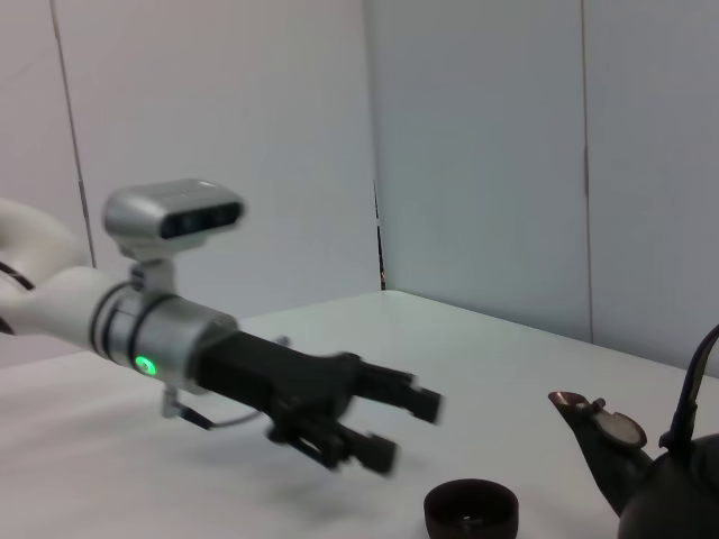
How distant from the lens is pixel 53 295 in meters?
0.467

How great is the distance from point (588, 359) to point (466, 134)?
32.4 centimetres

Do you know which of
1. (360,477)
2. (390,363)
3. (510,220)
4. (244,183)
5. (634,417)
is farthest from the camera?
(244,183)

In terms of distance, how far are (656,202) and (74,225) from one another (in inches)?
24.90

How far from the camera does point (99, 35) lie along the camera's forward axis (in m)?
0.789

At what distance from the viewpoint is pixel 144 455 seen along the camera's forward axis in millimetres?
524

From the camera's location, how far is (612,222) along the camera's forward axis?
0.687 metres

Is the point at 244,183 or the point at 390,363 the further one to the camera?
the point at 244,183

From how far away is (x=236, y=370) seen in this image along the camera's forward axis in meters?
0.422

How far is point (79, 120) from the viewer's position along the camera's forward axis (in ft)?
2.596

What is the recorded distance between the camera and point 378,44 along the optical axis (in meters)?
0.962

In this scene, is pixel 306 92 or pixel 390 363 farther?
pixel 306 92

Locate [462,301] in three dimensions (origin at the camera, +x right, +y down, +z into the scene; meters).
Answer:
(0.128, 0.041, 0.914)

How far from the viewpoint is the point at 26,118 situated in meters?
0.761

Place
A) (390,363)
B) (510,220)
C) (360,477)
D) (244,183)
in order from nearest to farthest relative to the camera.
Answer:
(360,477) < (390,363) < (510,220) < (244,183)

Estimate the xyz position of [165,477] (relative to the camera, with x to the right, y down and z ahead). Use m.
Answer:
(-0.142, 0.146, 0.485)

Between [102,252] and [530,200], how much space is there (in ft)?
1.668

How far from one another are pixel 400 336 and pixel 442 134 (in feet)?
0.904

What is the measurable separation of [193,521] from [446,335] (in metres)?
0.419

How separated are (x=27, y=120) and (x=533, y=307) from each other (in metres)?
0.611

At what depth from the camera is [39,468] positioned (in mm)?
514

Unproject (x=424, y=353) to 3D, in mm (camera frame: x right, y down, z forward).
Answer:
(61, 88, 724)

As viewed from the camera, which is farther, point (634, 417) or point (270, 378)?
point (634, 417)
